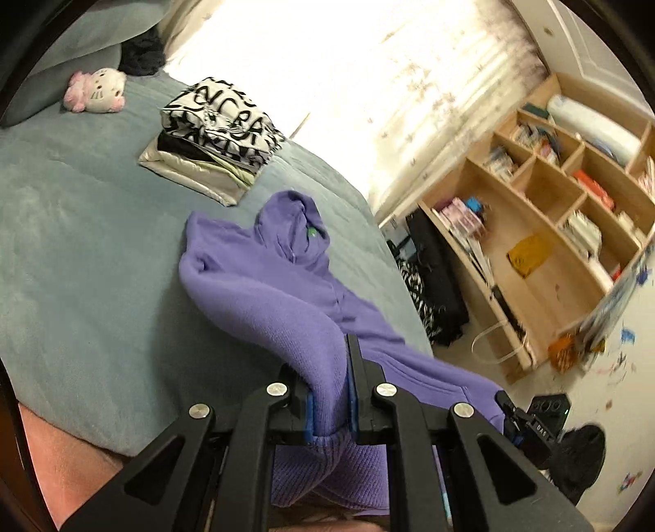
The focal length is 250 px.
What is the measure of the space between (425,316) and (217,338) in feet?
3.650

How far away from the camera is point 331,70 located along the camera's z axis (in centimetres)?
106.0

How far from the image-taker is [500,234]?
1.270 m

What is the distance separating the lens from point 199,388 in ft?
0.891

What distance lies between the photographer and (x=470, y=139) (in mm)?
1328

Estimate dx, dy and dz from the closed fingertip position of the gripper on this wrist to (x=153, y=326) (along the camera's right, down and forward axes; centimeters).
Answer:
(-23.0, 2.9, 14.8)

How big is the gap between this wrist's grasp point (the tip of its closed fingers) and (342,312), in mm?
419

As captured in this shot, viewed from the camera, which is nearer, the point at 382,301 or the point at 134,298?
the point at 134,298

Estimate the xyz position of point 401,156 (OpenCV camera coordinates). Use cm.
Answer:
(46.9, -75.5, 139.4)

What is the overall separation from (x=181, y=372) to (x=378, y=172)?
1.552 meters

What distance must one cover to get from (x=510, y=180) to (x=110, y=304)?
5.308 ft

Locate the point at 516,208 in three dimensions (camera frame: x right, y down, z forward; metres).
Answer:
(1.126, -0.414, 1.141)

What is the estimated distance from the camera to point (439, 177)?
147.7 cm

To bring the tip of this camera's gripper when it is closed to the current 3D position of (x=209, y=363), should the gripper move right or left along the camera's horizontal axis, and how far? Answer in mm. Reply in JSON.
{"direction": "left", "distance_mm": 158}

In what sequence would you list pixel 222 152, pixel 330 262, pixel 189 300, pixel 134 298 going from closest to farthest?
pixel 134 298 → pixel 189 300 → pixel 222 152 → pixel 330 262

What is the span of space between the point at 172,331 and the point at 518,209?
64.52 inches

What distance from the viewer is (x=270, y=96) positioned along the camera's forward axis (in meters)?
1.142

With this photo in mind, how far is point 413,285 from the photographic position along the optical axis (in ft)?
4.303

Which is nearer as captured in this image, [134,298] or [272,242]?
[134,298]

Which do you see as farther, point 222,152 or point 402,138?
point 402,138

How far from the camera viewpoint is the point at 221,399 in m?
0.281

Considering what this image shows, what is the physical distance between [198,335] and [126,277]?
0.143 meters

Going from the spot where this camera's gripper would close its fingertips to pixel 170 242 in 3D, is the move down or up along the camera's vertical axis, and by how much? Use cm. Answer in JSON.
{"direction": "up", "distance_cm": 9.8}

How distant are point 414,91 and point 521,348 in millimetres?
1481

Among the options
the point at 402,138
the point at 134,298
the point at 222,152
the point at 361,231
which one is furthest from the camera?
the point at 402,138

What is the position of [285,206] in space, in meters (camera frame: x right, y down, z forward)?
(-0.107, -0.191, 0.649)

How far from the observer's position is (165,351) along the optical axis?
0.270 metres
